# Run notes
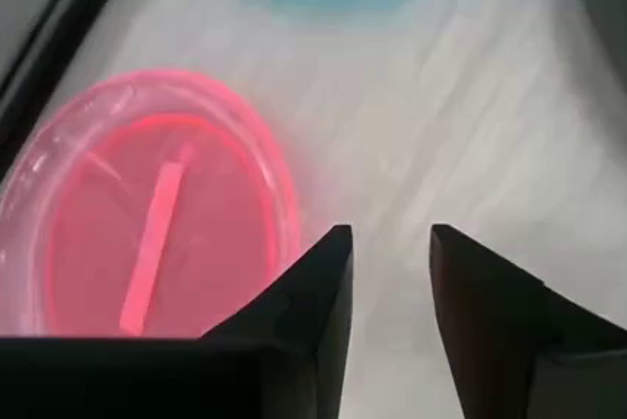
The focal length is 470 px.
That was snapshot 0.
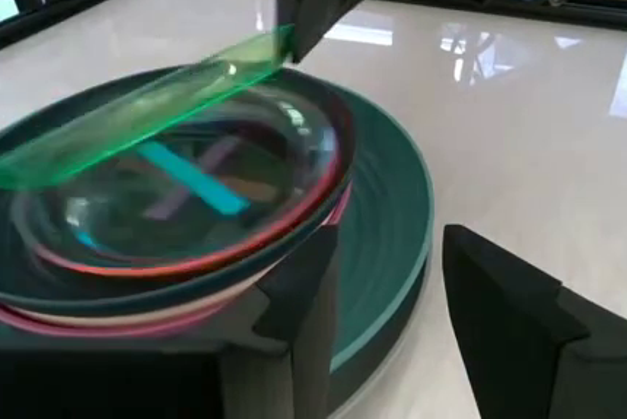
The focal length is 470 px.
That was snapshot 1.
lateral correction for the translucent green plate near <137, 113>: Left.
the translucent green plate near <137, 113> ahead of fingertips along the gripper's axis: 0.077 m.
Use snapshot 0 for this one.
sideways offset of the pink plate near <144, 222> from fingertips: 0.100 m to the left.
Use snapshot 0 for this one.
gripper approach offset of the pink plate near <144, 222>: 0.092 m.
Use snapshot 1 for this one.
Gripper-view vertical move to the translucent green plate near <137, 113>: Up.
